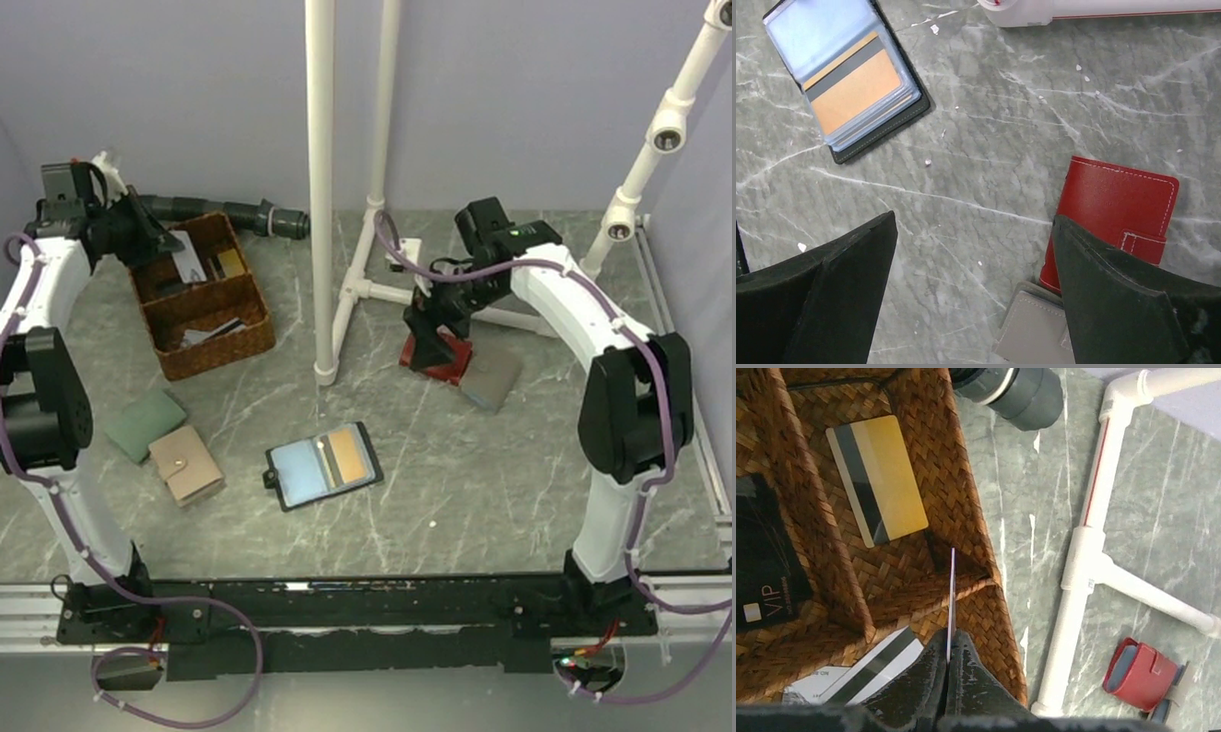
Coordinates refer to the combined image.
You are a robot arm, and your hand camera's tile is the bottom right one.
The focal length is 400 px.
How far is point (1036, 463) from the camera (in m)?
0.390
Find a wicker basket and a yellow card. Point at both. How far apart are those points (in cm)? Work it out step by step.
Wicker basket: pixel (978, 544), depth ≈ 27.0 cm
Yellow card: pixel (878, 478), depth ≈ 28.9 cm
Offset in the image plane ≈ 8.8 cm
Depth offset = 28.9 - 27.0 = 1.9 cm
Straight-line distance = √(offset in the image plane² + depth offset²) = √(8.8² + 1.9²) = 9.0 cm
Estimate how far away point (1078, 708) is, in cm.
46.8
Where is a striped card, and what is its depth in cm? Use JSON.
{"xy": [878, 667], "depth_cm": 30.5}
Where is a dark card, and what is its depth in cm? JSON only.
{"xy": [739, 552], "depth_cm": 24.3}
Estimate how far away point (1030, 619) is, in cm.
40.6
